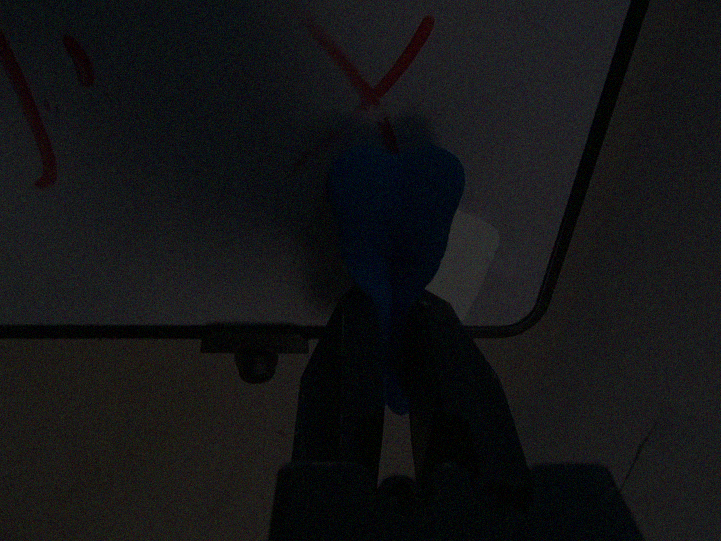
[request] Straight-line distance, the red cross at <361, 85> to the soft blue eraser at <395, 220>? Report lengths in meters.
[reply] 0.035 metres
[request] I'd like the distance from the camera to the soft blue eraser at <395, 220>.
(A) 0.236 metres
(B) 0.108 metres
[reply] B
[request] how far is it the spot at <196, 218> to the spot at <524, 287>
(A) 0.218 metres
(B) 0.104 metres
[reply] B
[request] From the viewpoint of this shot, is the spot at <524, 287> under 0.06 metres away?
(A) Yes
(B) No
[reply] B
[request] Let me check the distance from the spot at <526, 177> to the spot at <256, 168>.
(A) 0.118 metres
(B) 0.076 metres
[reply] B
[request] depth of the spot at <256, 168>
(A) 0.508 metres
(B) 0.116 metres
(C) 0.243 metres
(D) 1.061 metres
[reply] B
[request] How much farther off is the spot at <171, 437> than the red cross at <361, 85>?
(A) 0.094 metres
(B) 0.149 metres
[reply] A
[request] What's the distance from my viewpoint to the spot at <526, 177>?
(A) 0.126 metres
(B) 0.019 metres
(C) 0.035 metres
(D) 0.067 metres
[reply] A
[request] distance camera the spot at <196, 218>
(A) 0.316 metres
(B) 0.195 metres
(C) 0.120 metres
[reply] C
